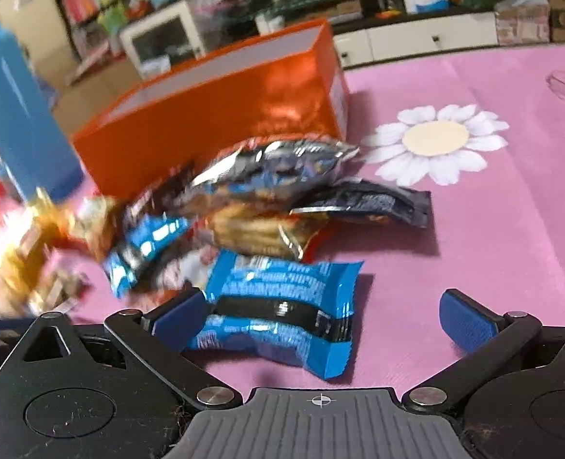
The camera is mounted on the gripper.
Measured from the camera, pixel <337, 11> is 137.7 cm away.
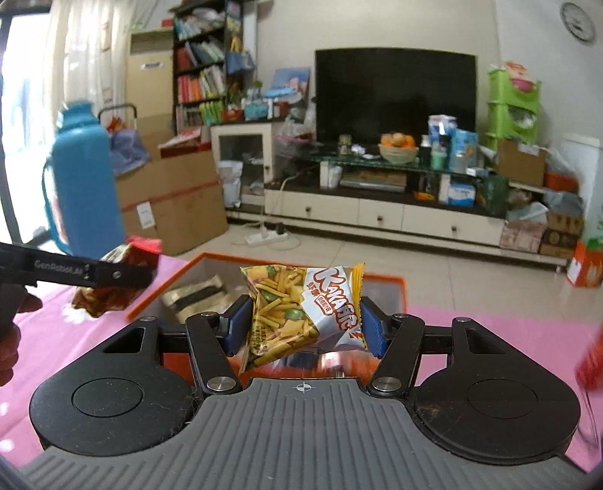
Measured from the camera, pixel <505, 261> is 131.5 cm away.
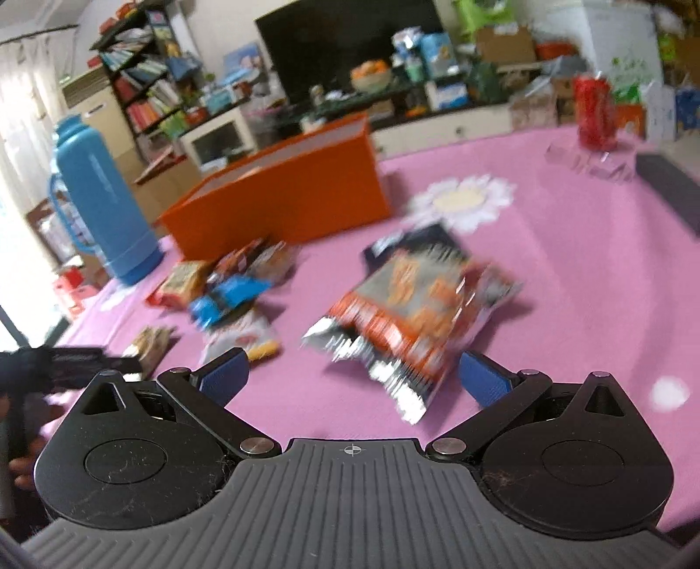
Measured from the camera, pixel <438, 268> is 19.6 cm away.
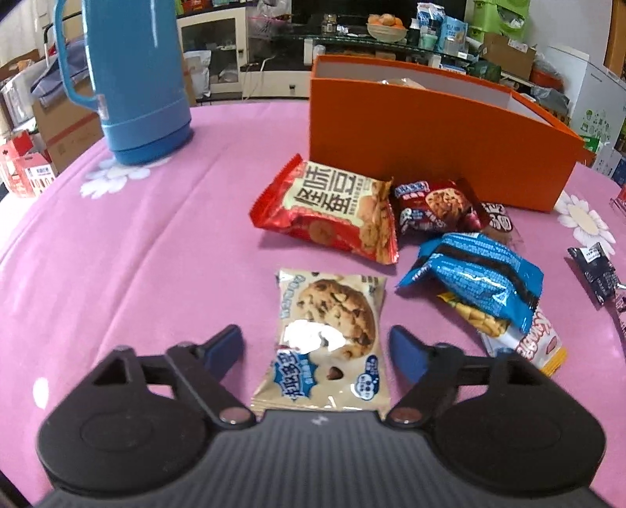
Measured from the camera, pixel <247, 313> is 17.1 cm away.
